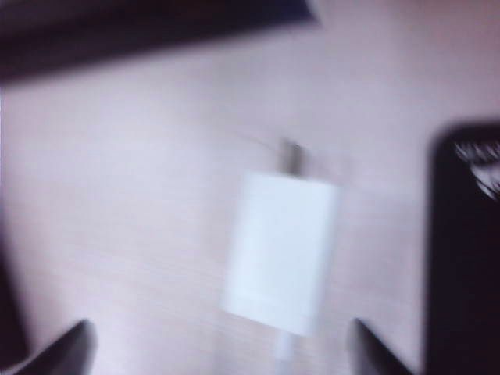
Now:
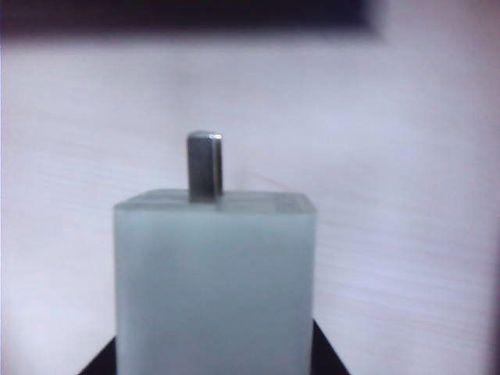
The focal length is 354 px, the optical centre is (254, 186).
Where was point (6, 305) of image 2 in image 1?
[74, 261]
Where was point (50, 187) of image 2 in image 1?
[103, 166]
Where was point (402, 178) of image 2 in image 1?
[351, 121]
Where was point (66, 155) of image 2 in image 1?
[113, 141]
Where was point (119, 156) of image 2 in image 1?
[148, 136]
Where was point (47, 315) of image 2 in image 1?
[103, 265]
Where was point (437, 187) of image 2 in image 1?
[379, 124]
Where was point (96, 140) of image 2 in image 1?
[132, 126]
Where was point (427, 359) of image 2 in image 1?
[389, 271]
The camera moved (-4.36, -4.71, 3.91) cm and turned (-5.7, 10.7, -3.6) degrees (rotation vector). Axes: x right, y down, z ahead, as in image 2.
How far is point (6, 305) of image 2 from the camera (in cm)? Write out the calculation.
Same point in image 1: (74, 261)
Lens distortion: small
With the camera's turn undone = (74, 261) rotated by (5.7, -10.7, 3.6) degrees = (-19, 217)
Parallax in y = 217 − 305 = -88 px
Pixels from centre = 217 − 186 = 31 px
Depth = (focal length × move down − pixels from centre × move ahead) ÷ parallax = (354 × (-4.71) − 31 × 3.91) ÷ (-88) = (-1667.34 − 121.21) ÷ (-88) = -1788.55 ÷ (-88) = 20.3 cm
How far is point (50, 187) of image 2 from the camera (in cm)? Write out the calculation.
Same point in image 1: (103, 166)
Lens distortion: small
With the camera's turn undone = (103, 166) rotated by (5.7, -10.7, 3.6) degrees = (17, 113)
Parallax in y = 113 − 187 = -74 px
Pixels from centre = 113 − 186 = -73 px
Depth = (focal length × move down − pixels from centre × move ahead) ÷ parallax = (354 × (-4.71) − (-73) × 3.91) ÷ (-74) = (-1667.34 − (-285.43)) ÷ (-74) = -1381.91 ÷ (-74) = 18.7 cm
